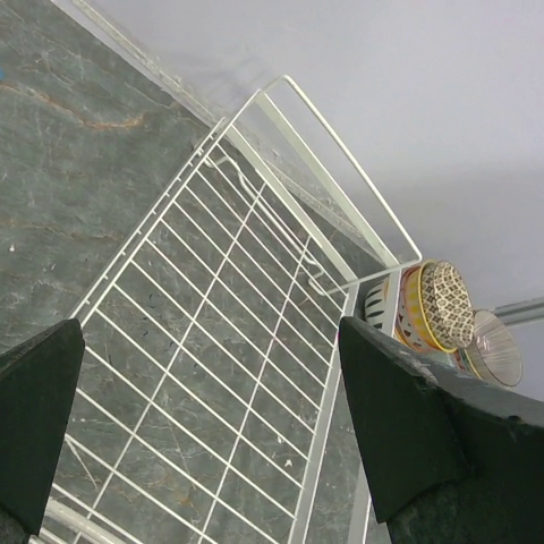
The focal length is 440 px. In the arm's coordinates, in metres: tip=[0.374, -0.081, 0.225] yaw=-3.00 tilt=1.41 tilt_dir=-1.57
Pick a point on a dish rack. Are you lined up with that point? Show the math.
Dish rack: pixel (220, 341)
Going straight down, the gripper lands at: (4, 414)
Gap right in the picture ≈ 0.189 m
Gap up in the picture ≈ 0.090 m
Picture right, in the arm's axes = (cos(yaw), sin(yaw)) = (cos(-3.00), sin(-3.00)) = (-0.990, -0.141)
Picture up, in the arm's axes = (-sin(yaw), cos(yaw)) = (0.141, -0.990)
Move = gap right · picture right + gap up · picture up = 0.189 · (-0.990, -0.141) + 0.090 · (0.141, -0.990) = (-0.174, -0.116) m
New position = tip + move = (0.374, -0.081) + (-0.174, -0.116) = (0.200, -0.197) m
Length of the move = √((-0.174)² + (-0.116)²) = 0.209 m
Lined up (within 0.02 m)? 0.209 ≥ 0.02, so no
